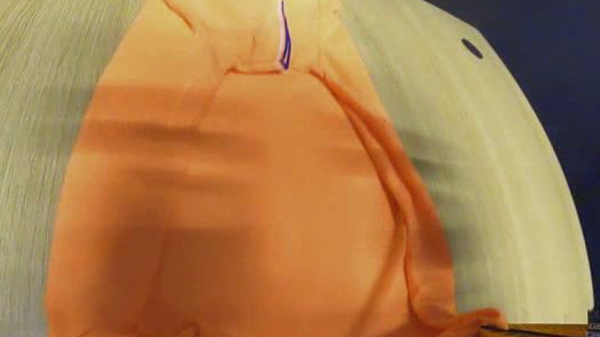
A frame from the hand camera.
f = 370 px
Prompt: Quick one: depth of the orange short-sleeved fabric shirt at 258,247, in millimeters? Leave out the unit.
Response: 219

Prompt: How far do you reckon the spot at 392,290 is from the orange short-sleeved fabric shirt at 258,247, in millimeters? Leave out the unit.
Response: 106

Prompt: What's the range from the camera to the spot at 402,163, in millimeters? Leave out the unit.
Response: 314

